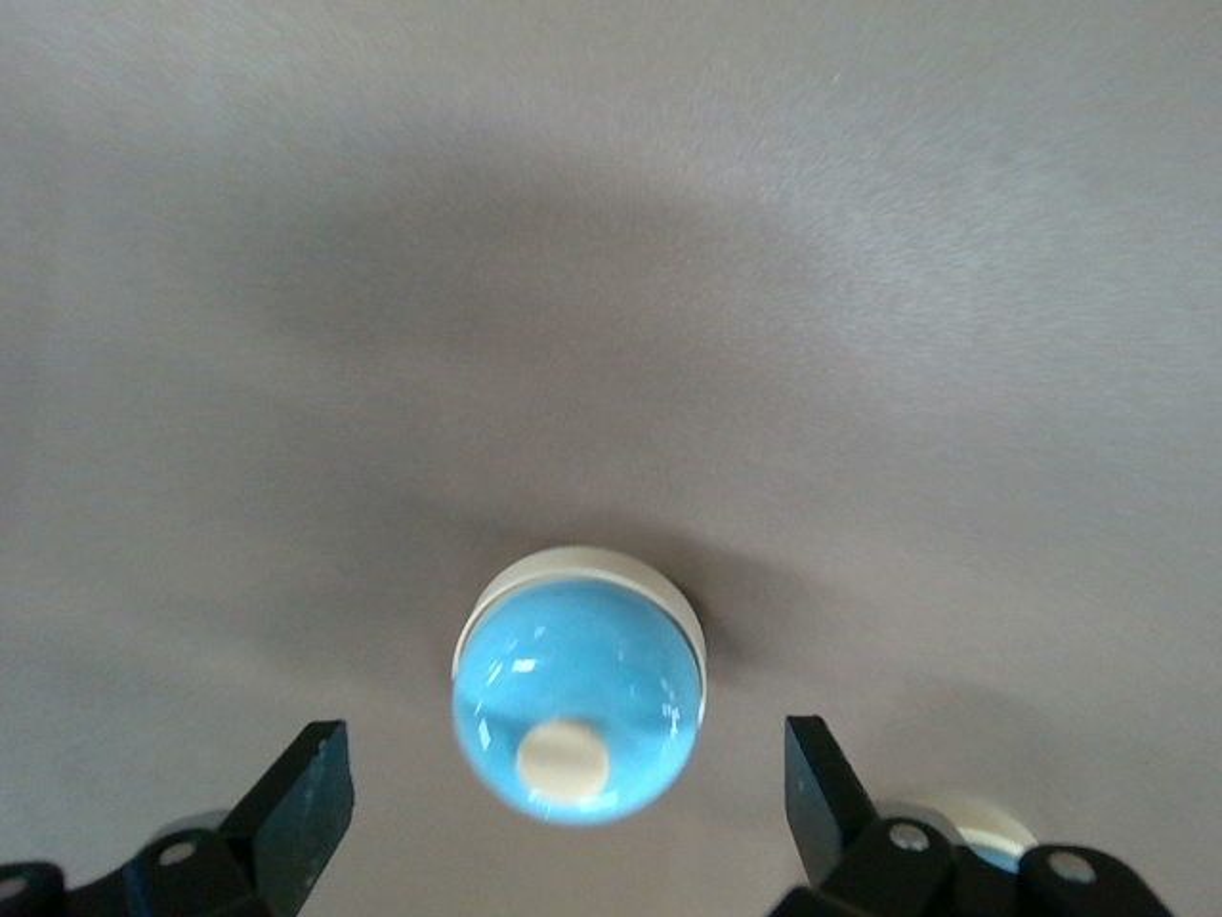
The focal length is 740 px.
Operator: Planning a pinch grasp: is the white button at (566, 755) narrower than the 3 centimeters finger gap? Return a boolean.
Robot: true
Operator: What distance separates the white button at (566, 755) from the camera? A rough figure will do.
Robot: 0.15 meters
